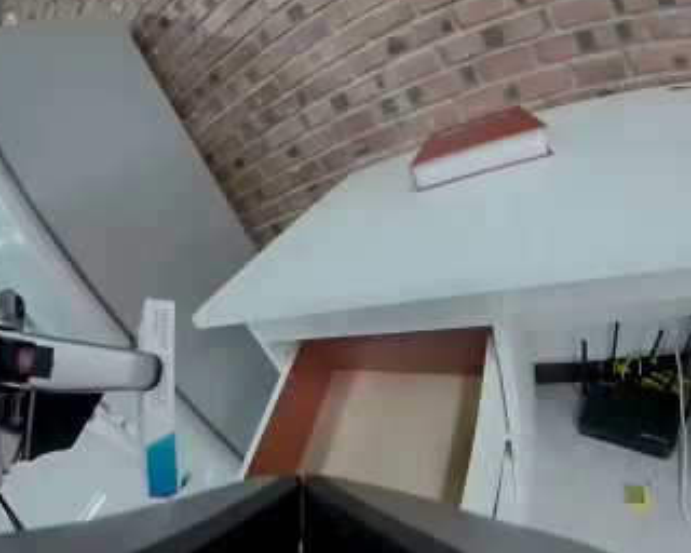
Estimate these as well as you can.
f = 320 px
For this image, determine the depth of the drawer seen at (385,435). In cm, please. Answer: Roughly 42.3 cm.
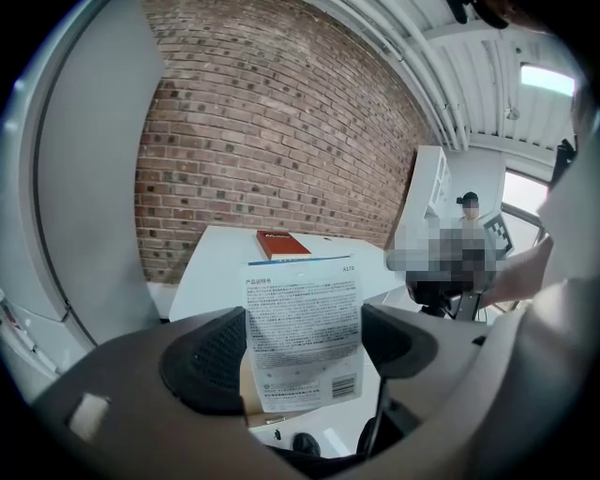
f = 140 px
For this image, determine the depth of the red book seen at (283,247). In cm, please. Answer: Roughly 56.7 cm.
